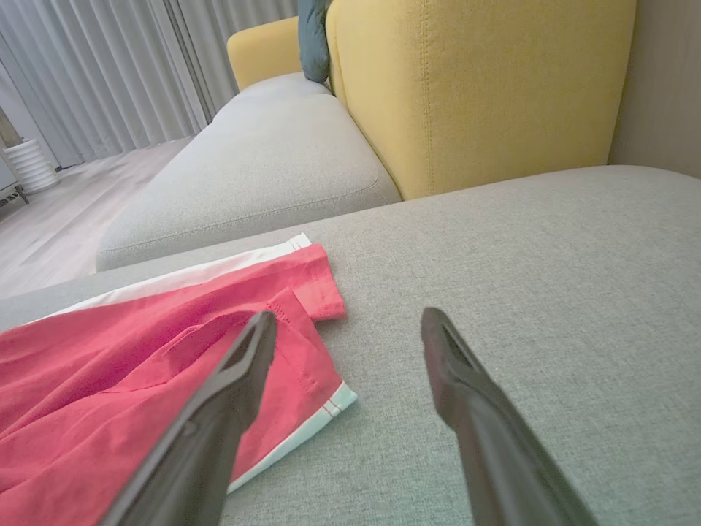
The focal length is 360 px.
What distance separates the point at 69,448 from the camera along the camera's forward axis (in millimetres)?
175

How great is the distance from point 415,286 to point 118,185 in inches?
108.12

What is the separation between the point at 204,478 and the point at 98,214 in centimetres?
236.2

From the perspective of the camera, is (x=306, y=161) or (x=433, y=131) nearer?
(x=433, y=131)

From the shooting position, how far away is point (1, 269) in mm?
1578

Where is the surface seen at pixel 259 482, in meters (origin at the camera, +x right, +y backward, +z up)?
(-0.046, -0.171, -0.111)

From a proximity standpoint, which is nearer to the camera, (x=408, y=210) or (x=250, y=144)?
(x=408, y=210)

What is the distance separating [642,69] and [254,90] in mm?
1929

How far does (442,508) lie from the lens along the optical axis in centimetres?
15.1

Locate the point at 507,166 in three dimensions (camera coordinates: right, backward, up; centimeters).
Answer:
(22.9, -54.1, 14.0)

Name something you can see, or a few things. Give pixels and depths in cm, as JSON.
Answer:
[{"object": "yellow backrest", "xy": [482, 88], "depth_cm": 48.5}]

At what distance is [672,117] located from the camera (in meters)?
0.470

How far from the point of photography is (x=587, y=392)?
0.184 metres

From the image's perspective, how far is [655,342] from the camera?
20.1 centimetres

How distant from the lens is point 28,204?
256.2cm

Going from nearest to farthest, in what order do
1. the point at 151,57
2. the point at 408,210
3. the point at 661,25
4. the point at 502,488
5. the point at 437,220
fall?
1. the point at 502,488
2. the point at 437,220
3. the point at 408,210
4. the point at 661,25
5. the point at 151,57

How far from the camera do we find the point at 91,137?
3.407 metres

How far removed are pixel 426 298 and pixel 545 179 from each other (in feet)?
0.924
